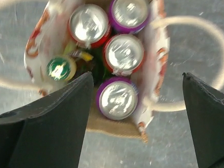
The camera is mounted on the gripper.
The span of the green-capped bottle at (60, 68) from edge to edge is 29 mm.
